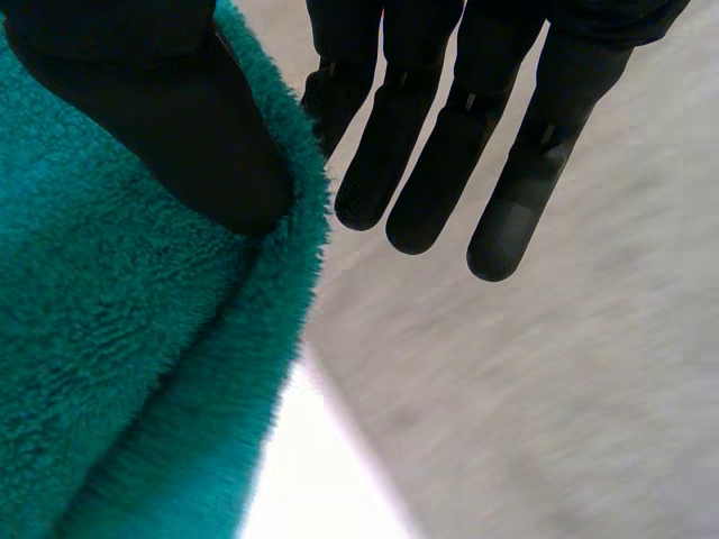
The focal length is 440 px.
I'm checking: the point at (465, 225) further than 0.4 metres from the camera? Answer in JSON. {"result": true}
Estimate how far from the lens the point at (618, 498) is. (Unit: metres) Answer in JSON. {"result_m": 0.469}
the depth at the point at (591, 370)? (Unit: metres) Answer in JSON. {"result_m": 0.491}
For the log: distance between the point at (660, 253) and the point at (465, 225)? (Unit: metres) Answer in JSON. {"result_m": 0.213}
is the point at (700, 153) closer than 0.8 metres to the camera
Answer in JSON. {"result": true}
